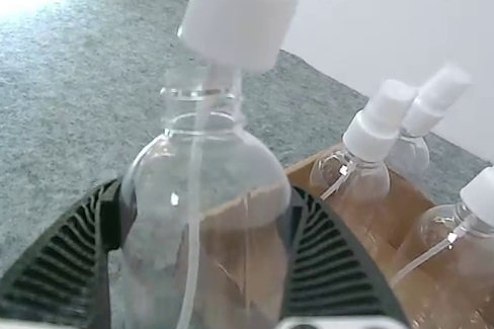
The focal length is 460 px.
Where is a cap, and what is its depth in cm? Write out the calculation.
Position in the image: (369, 137)
Endpoints: (358, 157), (401, 82)
Size in the image = √((401 - 358)² + (157 - 82)²) = 86 px
Real size ≈ 4.4 cm
Distance = focal length · real size / size in the image = 460 · 4.4 / 86 = 23.5 cm
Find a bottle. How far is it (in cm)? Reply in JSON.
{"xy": [448, 263], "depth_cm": 22.3}
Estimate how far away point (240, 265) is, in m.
0.115
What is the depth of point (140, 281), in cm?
12.0
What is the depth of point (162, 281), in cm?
11.8
